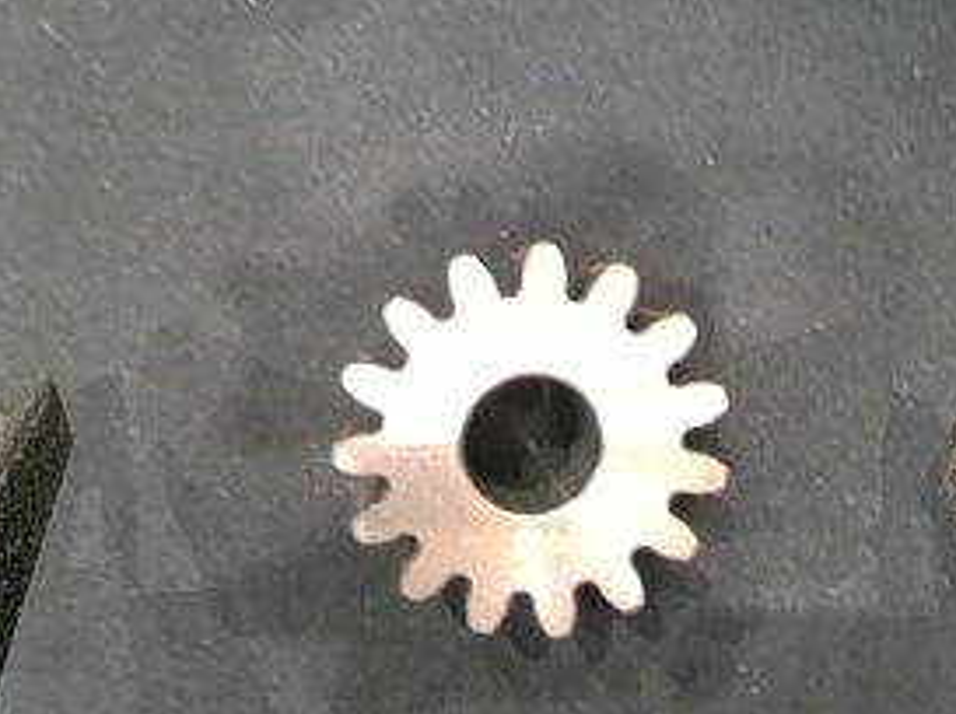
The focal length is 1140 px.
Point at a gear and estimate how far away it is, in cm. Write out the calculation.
Pixel: (558, 523)
Opposite edges: (530, 250), (530, 600)
Apparent size = 600 - 250 = 350 px
Physical size ≈ 3.7 cm
Distance = focal length * physical size / apparent size = 1140 * 3.7 / 350 = 12.1 cm
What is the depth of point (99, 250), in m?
0.141
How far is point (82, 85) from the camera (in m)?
0.138
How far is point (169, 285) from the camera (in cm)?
14.2
